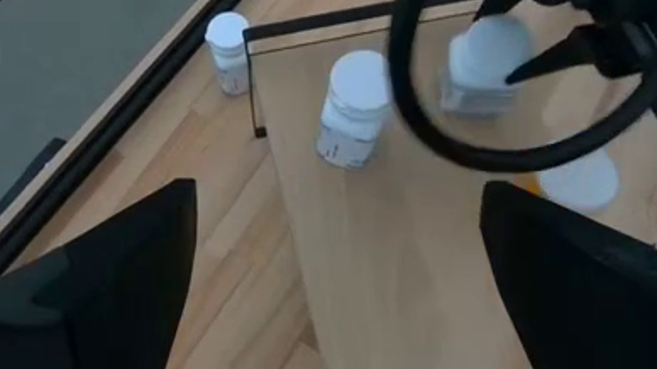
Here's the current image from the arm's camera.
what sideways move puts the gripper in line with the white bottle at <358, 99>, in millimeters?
right by 21 millimeters
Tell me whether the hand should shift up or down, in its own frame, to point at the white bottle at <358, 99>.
down
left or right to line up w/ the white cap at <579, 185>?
right
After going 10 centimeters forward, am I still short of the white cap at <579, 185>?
yes
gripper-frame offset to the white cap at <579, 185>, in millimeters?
right by 144 millimeters, down by 84 millimeters, forward by 175 millimeters
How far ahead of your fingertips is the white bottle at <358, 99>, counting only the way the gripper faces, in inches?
roughly 7.7 inches
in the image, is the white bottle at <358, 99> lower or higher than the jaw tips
higher
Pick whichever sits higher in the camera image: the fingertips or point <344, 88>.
point <344, 88>
